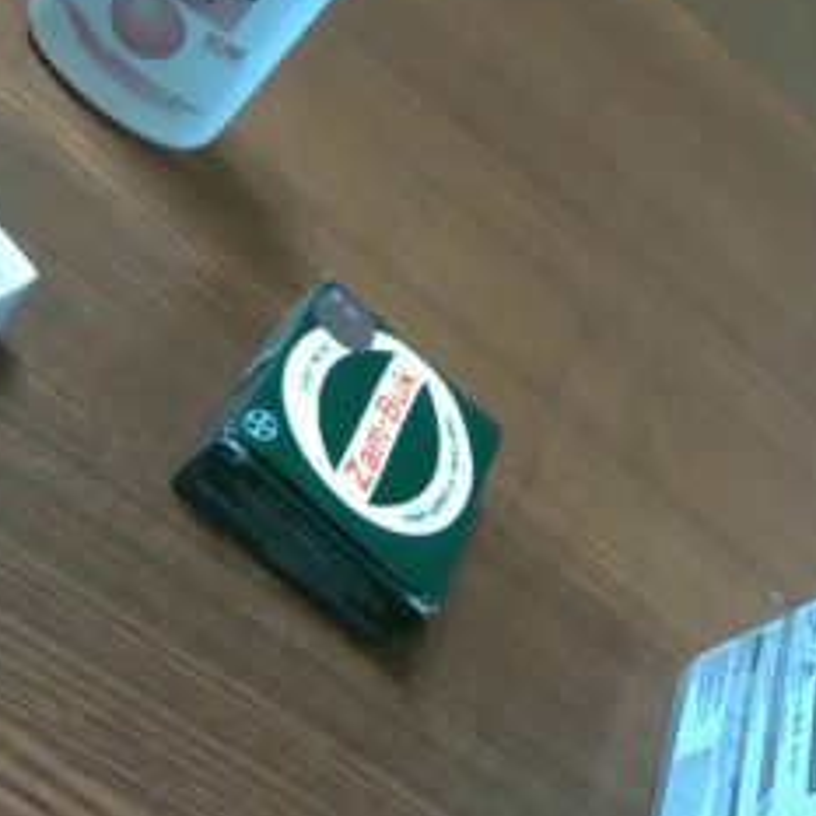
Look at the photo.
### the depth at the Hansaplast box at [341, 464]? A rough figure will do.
253 mm

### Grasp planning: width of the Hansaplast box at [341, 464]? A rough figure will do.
64 mm

